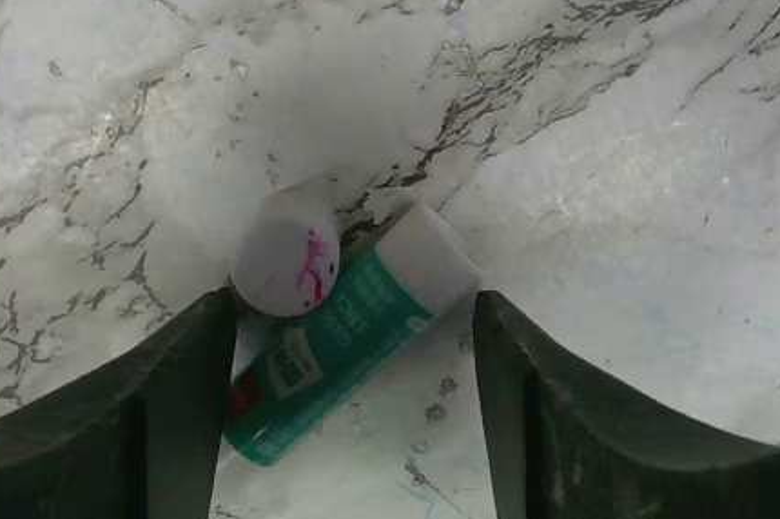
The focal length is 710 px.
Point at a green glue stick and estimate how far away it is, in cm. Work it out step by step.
Pixel: (387, 298)
Endpoints: (228, 441), (457, 236)
Size in pixels = √((457 - 228)² + (441 - 236)²) = 307 px
Physical size ≈ 6.1 cm
Depth = focal length × physical size / size in pixels = 710 × 6.1 / 307 = 14.1 cm
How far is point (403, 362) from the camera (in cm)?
15.9
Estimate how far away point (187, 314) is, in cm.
13.2
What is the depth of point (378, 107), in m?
0.144
